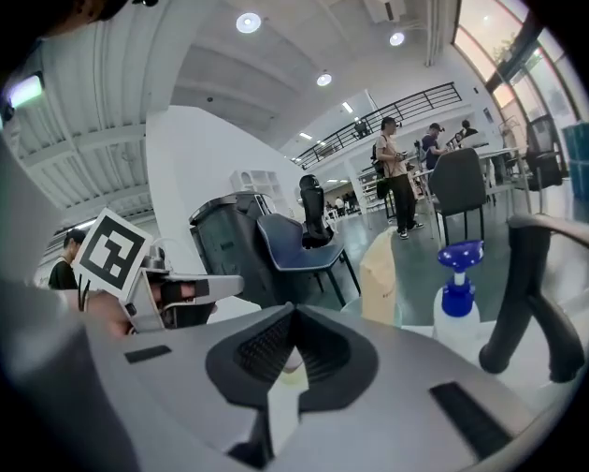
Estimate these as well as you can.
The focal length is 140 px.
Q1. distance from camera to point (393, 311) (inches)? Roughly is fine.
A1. About 4 in.

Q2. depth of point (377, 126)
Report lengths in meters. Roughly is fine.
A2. About 3.67 m.

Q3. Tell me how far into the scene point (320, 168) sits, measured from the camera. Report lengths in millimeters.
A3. About 5249 mm.

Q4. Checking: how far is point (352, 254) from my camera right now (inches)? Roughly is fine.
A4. About 70 in.

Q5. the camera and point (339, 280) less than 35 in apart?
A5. Nope.

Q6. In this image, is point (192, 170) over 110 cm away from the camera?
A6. Yep.

